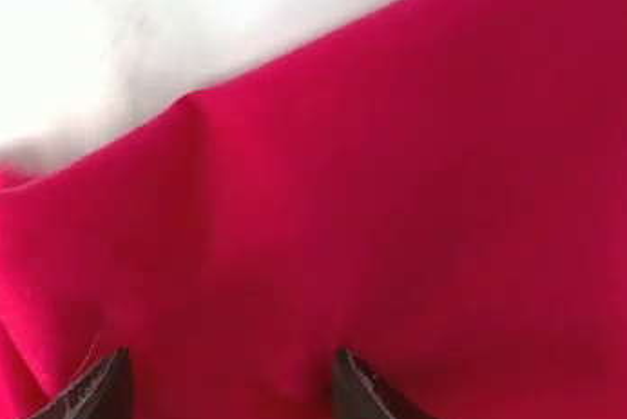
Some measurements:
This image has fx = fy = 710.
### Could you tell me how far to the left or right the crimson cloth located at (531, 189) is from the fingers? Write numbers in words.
right fifty-three millimetres

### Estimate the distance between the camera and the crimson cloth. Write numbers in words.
one hundred twenty-three millimetres

